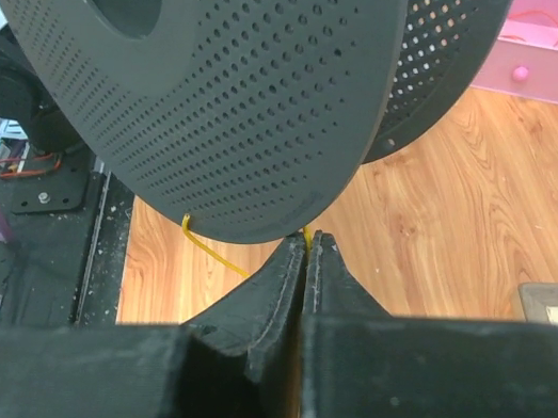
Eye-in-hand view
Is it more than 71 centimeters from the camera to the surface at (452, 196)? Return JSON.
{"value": false}
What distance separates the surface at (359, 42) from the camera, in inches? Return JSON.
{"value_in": 3.3}
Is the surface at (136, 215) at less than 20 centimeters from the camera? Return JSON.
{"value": false}
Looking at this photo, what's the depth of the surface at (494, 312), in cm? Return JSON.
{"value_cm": 39.5}
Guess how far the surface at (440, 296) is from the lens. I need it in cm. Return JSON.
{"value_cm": 40.7}
